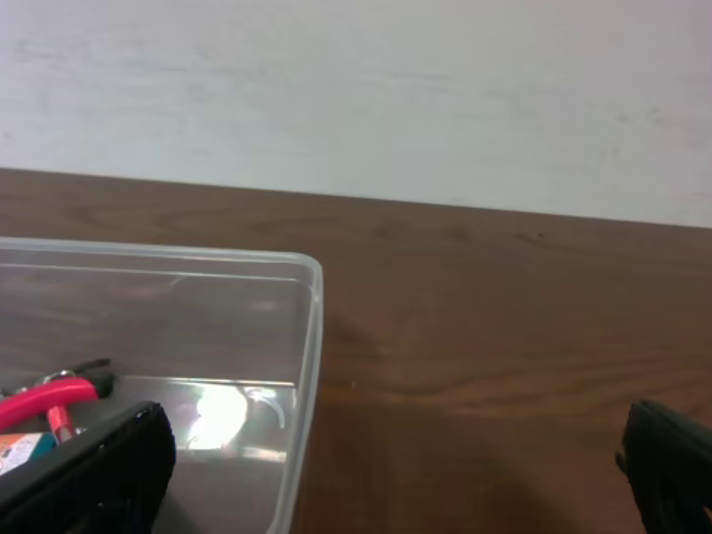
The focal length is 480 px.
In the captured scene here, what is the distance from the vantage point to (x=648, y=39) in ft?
1.639

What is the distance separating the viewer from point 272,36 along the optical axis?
52.9 cm

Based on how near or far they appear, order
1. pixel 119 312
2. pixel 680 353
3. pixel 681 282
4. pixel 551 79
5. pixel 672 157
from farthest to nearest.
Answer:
pixel 672 157, pixel 551 79, pixel 681 282, pixel 680 353, pixel 119 312

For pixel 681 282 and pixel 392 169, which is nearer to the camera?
pixel 681 282

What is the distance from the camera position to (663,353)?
1.243ft

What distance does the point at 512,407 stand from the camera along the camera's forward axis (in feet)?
1.070

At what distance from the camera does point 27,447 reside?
0.852 feet

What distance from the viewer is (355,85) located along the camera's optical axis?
21.64 inches

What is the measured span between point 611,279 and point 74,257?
1.533 feet

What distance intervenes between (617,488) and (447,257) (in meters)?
0.276

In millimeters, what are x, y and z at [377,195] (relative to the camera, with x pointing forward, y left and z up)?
(621, -29, 93)

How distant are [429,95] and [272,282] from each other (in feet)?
1.181

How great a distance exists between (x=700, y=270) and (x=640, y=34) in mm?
267

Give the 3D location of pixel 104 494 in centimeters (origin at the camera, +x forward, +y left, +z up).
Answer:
(7.9, 4.0, -3.6)

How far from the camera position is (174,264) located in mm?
285

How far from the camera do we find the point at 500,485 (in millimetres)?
274

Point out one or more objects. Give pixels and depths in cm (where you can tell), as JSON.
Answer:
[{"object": "red pliers", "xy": [22, 411], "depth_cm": 26.8}, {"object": "container", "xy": [307, 318]}]
